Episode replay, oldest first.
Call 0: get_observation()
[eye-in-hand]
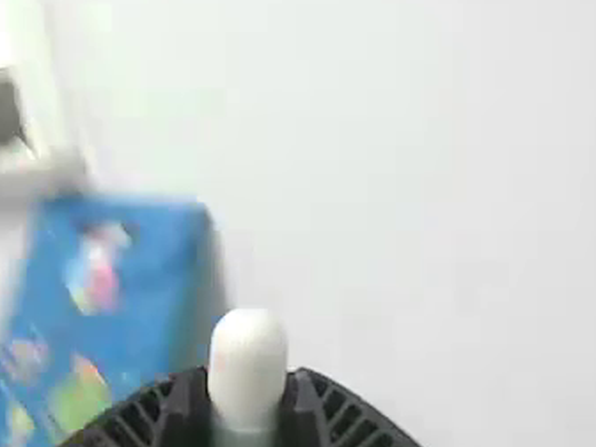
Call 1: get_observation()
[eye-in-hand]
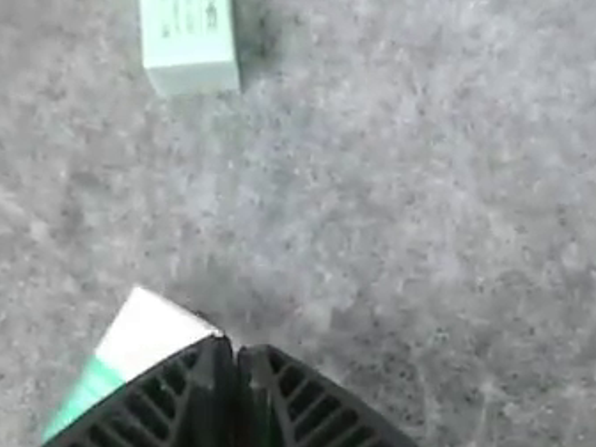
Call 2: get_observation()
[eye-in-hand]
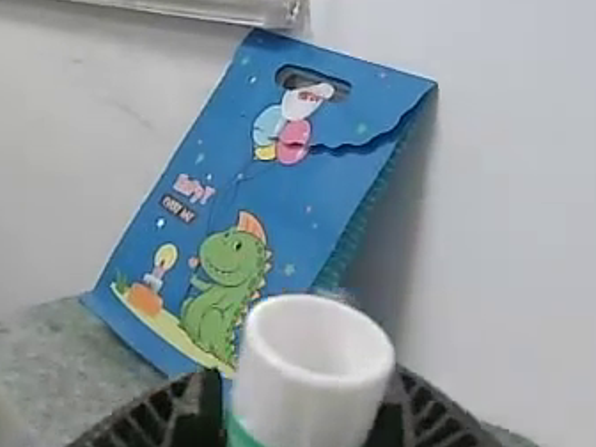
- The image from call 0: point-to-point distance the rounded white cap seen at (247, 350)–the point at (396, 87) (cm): 43.3
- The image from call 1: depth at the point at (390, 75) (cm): 15.1
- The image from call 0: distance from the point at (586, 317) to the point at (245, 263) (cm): 26.0
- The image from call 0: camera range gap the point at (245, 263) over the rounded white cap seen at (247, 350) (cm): 51.6
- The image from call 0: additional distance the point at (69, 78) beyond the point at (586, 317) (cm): 18.5
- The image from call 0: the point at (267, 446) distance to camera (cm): 12.1
